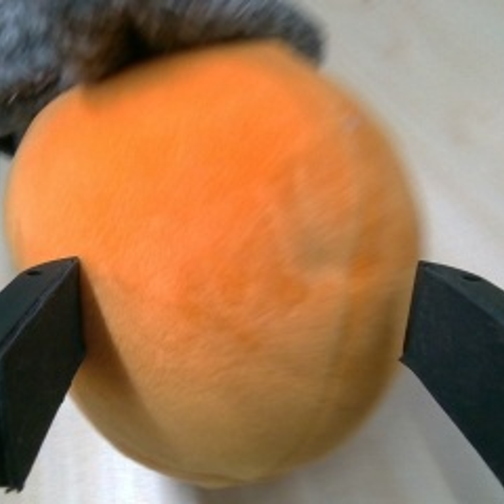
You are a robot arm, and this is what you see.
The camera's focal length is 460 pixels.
In comparison with the grey fuzzy cloth located at [28, 47], is the plush ball positioned left or right in the photo? right
Based on the photo, is the plush ball too wide to grip with fingers that open to 40 mm? Yes or no? yes
In the picture, does the path from the plush ball to the grey fuzzy cloth located at [28, 47] go down or up? up
